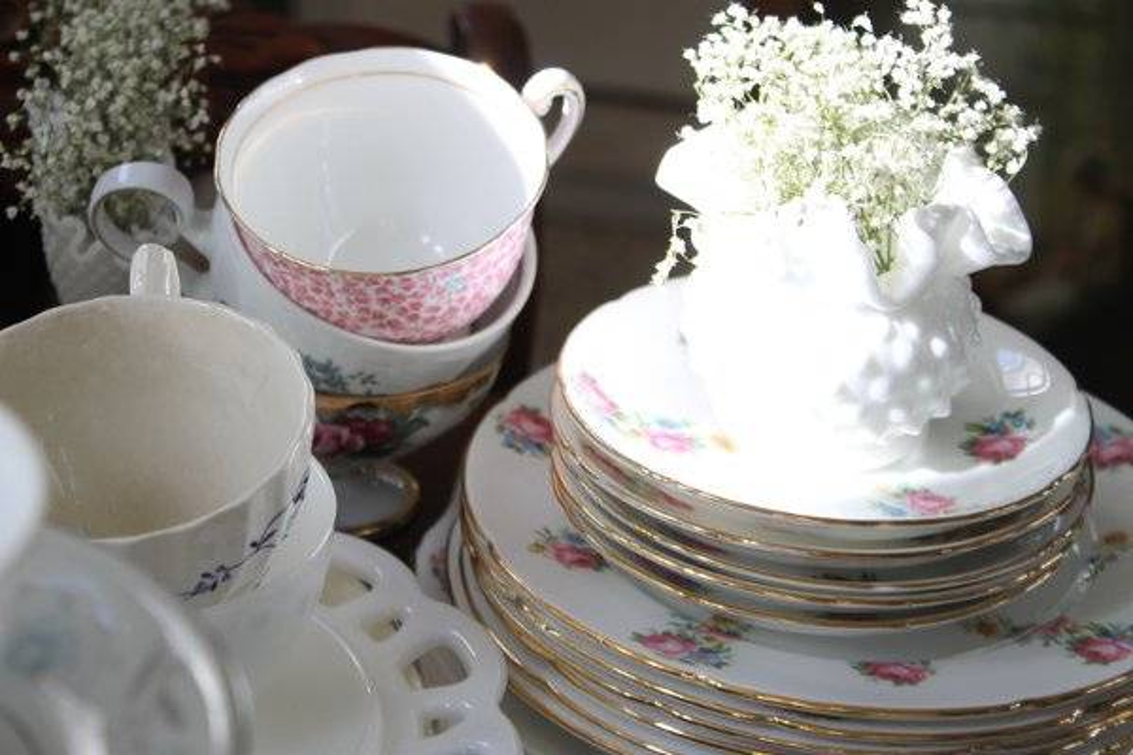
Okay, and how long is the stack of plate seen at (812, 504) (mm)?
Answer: Based on the photo, the length of the stack of plate seen at (812, 504) is estimated at 147 mm.
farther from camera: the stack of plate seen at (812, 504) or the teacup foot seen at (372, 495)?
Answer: Of the pair the stack of plate seen at (812, 504) and the teacup foot seen at (372, 495), the one farther out is the teacup foot.
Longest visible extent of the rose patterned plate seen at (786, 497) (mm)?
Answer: The span of the rose patterned plate seen at (786, 497) along its longest direction is 145 mm.
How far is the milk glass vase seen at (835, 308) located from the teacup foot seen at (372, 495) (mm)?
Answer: Measured in 3D, the distance from the milk glass vase seen at (835, 308) to the teacup foot seen at (372, 495) is 201 mm.
